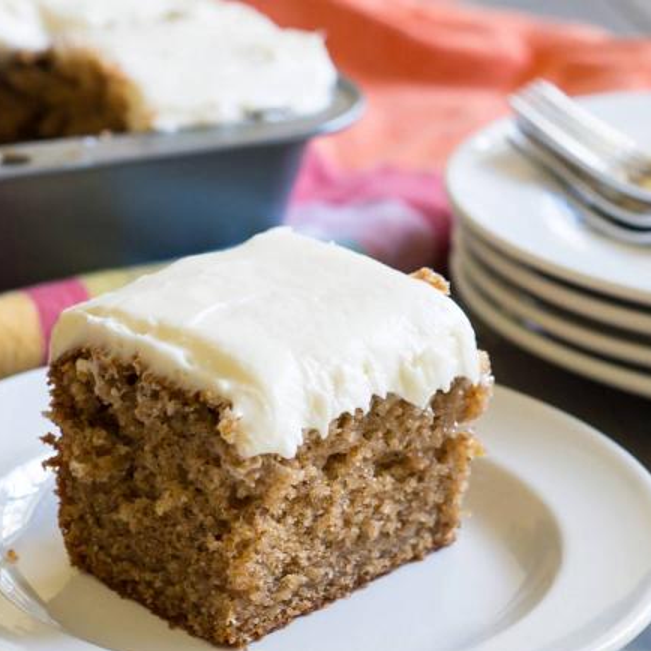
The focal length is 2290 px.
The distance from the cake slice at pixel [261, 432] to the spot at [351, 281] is 51 mm.
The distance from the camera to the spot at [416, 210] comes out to 638 mm.
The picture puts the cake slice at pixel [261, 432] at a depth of 426 mm.
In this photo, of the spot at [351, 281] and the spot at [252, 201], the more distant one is the spot at [252, 201].
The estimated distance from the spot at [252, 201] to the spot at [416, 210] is 50 mm.
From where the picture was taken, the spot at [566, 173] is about 602 mm away.
